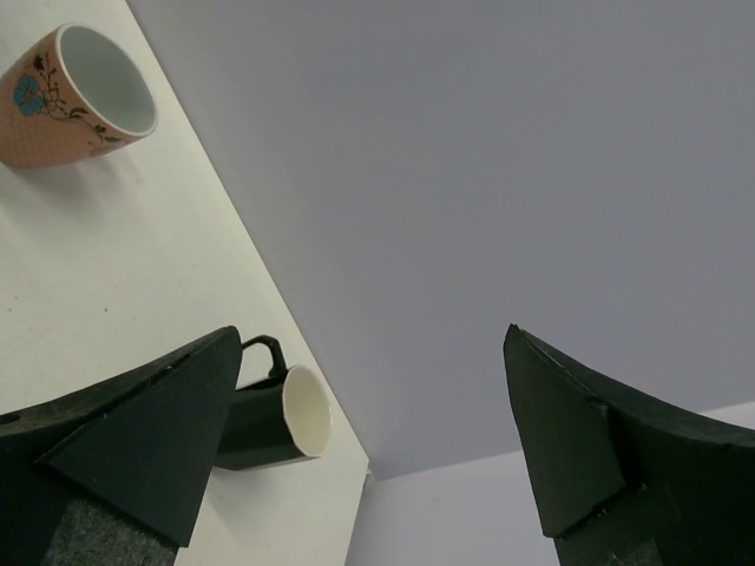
> Find the displacement vector from the gripper fingertips to the black mug, in cm, with components along the camera axes, x right, y down, z forward.
(-8.5, 9.4, 23.7)
> Along the camera's axes (x right, y down, z forward), how many cm is the cup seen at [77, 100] from the gripper's fingertips in x, in y, and in z? Make each value positive if it lies on that axis's positive side of the fingertips.
(-19.5, -13.5, 14.8)
